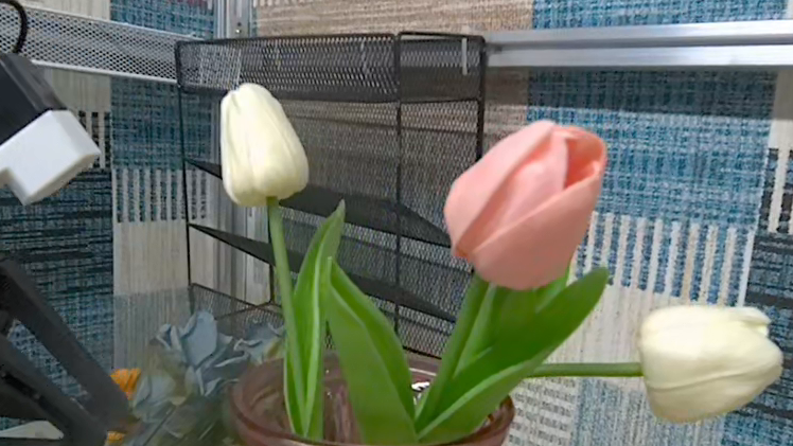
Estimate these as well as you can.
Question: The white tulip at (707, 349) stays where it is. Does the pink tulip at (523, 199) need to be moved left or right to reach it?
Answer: Right

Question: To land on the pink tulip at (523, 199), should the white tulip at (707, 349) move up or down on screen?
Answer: Up

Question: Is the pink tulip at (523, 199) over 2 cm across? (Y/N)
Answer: Y

